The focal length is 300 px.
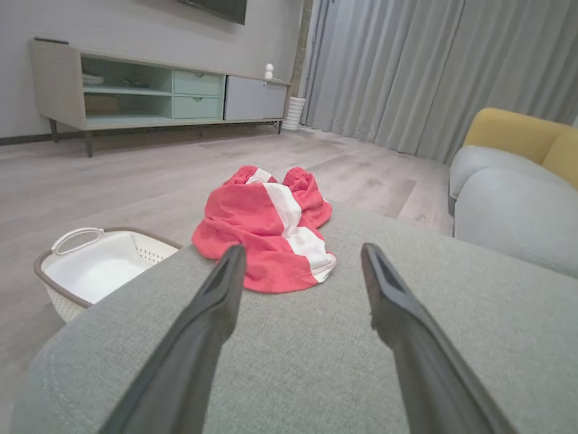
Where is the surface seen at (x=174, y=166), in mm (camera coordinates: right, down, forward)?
(-643, -285, 1692)

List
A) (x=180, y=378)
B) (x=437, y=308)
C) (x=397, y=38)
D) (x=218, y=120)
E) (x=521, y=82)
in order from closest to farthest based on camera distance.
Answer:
1. (x=180, y=378)
2. (x=437, y=308)
3. (x=218, y=120)
4. (x=521, y=82)
5. (x=397, y=38)

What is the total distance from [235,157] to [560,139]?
94.32 inches

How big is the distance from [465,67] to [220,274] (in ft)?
12.803

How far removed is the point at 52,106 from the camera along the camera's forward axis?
1.518m

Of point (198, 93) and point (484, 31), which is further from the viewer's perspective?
point (484, 31)

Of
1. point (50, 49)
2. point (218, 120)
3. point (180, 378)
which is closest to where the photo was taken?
point (180, 378)

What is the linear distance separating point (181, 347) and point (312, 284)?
23.5 centimetres

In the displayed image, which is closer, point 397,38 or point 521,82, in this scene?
point 521,82

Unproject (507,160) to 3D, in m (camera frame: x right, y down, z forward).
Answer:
(1.369, -0.358, 1.778)

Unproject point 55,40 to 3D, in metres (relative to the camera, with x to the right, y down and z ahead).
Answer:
(-1.211, -0.917, 1.549)

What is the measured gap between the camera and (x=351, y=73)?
11.941 feet

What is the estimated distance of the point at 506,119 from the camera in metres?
2.375

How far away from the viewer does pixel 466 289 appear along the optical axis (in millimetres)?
319

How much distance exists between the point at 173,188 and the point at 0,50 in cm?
104.6

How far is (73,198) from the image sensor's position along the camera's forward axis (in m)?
1.174

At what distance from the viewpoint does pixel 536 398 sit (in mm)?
202

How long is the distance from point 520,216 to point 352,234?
0.622 metres

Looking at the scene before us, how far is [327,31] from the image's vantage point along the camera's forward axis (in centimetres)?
362.4

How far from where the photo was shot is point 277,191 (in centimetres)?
38.6

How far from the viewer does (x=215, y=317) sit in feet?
0.251

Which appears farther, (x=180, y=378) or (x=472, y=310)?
(x=472, y=310)

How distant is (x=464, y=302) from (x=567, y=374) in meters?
0.099
